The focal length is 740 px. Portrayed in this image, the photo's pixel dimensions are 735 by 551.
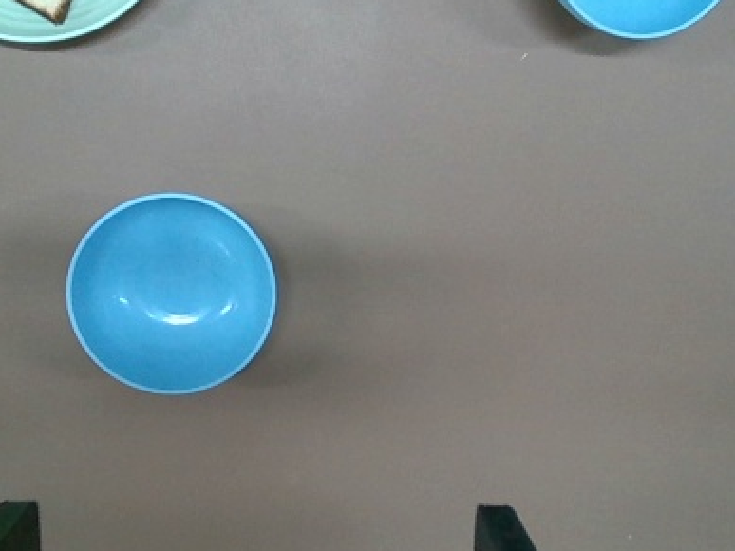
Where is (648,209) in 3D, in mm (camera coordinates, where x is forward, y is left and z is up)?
(571, -211, 50)

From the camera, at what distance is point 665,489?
628 millimetres

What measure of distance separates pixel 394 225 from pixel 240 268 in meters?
0.12

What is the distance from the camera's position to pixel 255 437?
1.839 ft

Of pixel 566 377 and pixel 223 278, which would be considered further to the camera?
pixel 566 377

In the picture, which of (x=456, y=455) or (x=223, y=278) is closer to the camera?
(x=223, y=278)

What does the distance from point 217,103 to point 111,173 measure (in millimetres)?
89

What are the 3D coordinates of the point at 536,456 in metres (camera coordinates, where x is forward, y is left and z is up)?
(0.602, -0.133, -0.143)

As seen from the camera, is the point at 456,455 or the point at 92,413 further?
the point at 456,455

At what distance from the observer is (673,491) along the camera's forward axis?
63.0cm

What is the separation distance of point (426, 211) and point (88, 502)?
0.34 meters

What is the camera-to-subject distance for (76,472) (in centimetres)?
54.3

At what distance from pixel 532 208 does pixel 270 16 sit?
0.772ft

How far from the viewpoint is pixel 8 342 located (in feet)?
1.69

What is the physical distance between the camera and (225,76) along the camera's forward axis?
0.50 m

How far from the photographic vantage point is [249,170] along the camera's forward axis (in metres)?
0.52

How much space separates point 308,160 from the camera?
1.707ft
